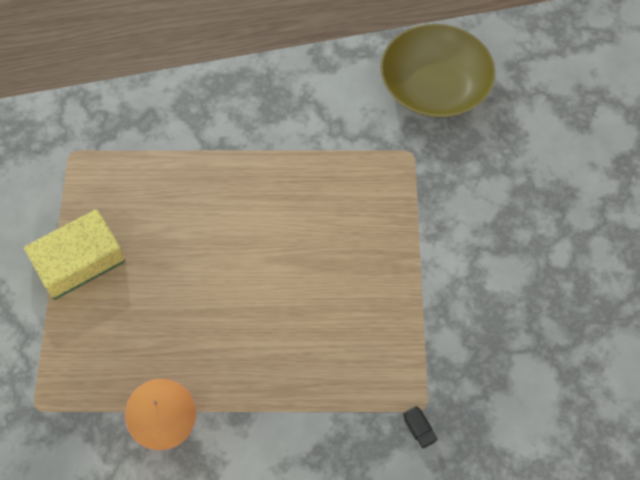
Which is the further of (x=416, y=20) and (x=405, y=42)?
(x=416, y=20)

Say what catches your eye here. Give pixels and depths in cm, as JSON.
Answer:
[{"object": "plug", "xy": [419, 427], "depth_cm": 104.1}]

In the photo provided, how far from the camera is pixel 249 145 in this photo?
1.23m

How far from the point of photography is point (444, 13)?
2.31 metres

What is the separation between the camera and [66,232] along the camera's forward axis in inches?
44.25

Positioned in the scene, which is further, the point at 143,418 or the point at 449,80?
the point at 449,80

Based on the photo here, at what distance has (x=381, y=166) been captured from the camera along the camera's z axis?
121.1 centimetres

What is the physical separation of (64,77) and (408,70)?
3.896ft

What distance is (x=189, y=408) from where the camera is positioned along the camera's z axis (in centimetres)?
101.5

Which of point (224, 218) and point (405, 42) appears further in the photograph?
point (405, 42)

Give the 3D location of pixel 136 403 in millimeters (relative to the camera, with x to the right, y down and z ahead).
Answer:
(-188, 167, 1005)

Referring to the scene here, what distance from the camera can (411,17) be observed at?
230.9 cm

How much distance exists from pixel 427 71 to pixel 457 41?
55 mm

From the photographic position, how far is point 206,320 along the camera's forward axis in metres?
1.12

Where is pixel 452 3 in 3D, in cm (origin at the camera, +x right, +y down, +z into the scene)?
(31.4, -56.1, 232.9)

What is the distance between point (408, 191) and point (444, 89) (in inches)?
6.24

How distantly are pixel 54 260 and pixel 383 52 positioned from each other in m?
0.48

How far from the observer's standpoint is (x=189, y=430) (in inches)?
40.06
